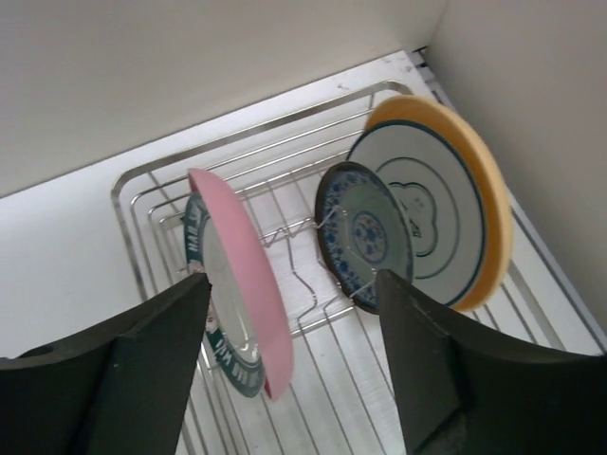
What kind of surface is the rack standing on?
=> A plain white surface
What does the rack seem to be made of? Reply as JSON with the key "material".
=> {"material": "metal"}
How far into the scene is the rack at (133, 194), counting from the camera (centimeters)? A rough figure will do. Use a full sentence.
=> From where the picture was taken, the rack at (133, 194) is about 45 cm away.
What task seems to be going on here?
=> The gripper seems to be placing plates in a dish rack or taking them out.
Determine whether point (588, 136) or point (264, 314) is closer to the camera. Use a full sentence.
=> Looking at point (588, 136) and point (264, 314), the camera sits closer to point (264, 314).
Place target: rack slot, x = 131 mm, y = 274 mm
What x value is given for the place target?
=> 131 mm
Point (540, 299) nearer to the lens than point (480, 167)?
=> no
